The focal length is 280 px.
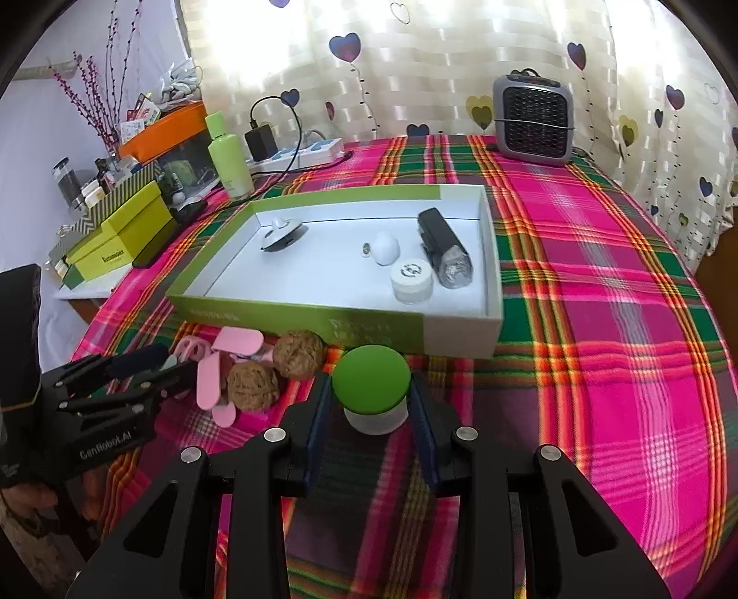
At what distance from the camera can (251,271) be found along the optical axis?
244mm

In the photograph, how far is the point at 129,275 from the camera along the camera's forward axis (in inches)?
13.24

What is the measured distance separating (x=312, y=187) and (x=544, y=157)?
32.6 cm

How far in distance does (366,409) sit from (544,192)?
0.994 feet

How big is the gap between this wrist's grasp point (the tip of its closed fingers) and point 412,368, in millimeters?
32

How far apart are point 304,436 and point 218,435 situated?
0.104m

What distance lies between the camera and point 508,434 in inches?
4.48

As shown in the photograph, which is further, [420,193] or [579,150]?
[579,150]

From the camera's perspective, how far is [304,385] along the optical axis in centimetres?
15.6

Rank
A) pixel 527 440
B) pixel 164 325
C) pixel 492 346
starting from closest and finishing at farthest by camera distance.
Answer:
1. pixel 527 440
2. pixel 492 346
3. pixel 164 325

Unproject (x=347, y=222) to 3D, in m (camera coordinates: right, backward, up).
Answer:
(-0.019, -0.262, 0.083)

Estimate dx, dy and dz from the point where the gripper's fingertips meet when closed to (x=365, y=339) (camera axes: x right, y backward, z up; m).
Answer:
(-0.002, -0.028, 0.019)

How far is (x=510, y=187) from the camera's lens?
268 millimetres

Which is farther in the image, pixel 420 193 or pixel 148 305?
pixel 148 305

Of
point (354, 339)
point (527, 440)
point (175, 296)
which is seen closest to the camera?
point (527, 440)

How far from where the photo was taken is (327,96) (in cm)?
45.9

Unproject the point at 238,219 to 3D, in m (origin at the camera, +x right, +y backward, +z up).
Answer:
(-0.134, -0.264, 0.094)

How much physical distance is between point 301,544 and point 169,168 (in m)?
0.715

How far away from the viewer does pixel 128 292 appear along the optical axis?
29.4 cm

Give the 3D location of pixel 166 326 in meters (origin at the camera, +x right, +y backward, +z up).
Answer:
(-0.192, -0.222, -0.017)

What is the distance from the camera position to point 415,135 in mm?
466

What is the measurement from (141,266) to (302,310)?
1.178 ft

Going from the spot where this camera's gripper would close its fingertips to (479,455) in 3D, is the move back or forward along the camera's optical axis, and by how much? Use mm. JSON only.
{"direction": "back", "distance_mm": 63}

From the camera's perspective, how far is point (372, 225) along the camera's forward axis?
25.1 cm

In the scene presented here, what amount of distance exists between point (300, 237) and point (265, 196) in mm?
172

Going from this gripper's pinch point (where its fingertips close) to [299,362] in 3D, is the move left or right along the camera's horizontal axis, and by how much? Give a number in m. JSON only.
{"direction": "left", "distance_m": 0.037}

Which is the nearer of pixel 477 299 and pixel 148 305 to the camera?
pixel 477 299
